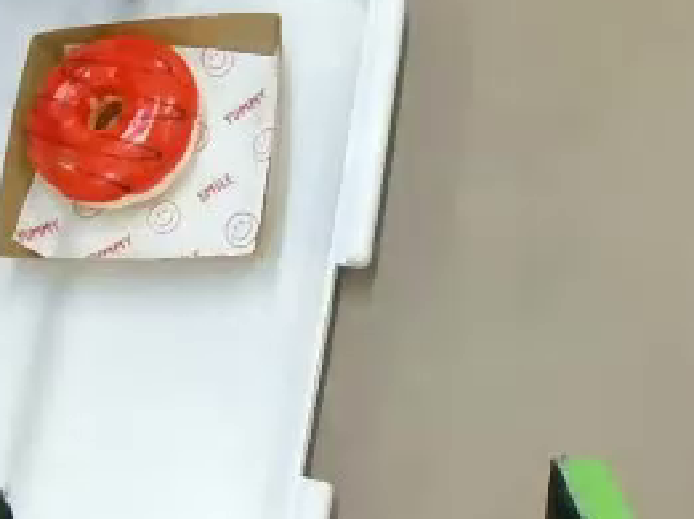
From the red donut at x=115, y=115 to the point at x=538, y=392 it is 0.249 meters.
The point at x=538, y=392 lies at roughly 0.434 meters from the camera.
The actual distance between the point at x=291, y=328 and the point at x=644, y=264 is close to 0.170 meters.
